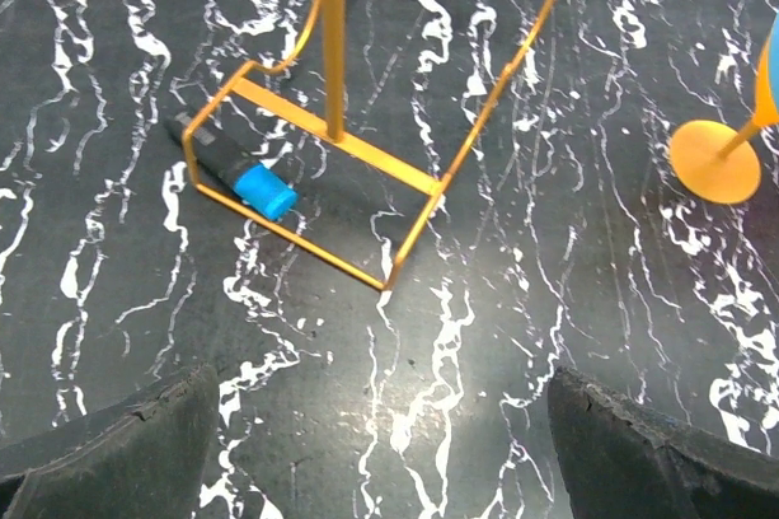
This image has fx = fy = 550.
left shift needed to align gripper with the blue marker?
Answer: Yes.
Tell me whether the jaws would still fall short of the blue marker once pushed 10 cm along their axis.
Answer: Yes.
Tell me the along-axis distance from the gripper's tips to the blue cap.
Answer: Approximately 20.8 cm.
